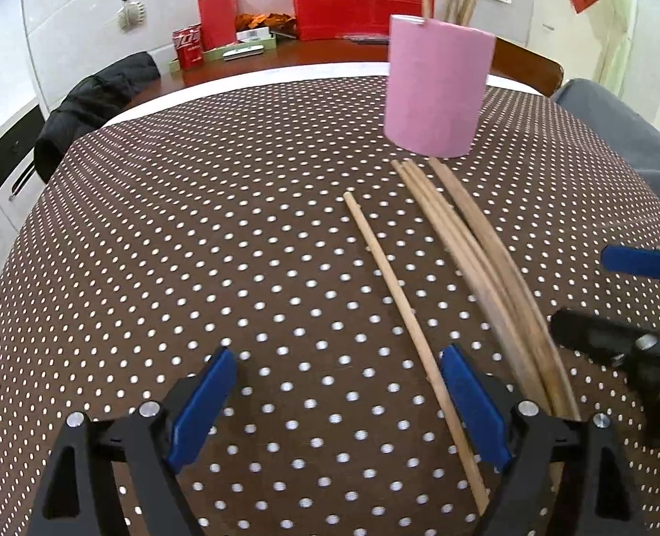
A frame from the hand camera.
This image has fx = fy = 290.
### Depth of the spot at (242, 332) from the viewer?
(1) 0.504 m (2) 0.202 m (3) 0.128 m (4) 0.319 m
3

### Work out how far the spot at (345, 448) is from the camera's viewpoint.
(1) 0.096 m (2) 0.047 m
1

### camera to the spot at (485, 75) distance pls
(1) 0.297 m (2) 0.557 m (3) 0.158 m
3

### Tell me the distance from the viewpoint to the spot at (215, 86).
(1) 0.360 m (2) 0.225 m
1

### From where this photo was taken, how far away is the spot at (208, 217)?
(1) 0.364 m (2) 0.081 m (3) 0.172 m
3

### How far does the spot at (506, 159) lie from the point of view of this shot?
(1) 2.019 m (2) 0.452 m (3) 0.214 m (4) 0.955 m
3

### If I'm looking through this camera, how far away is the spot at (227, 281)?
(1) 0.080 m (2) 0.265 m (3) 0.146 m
3

